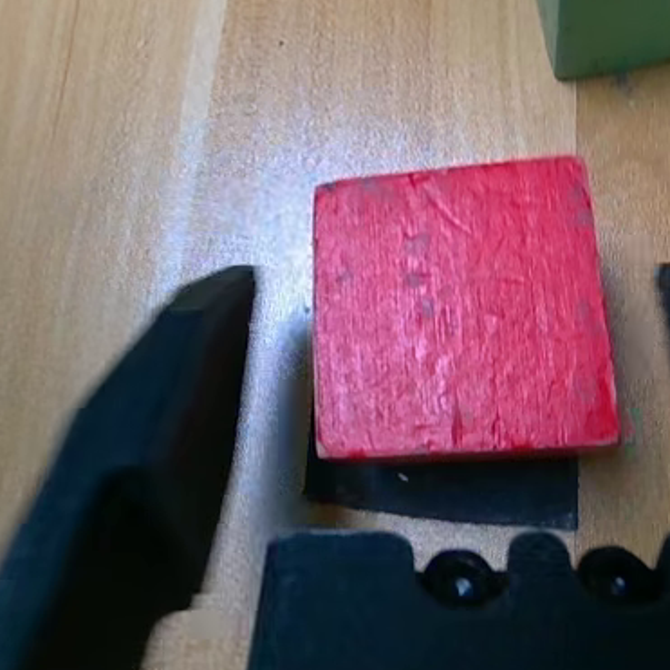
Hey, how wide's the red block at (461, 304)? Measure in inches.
About 1.6in.
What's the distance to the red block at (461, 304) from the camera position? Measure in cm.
The camera is 10.0cm from the red block at (461, 304).
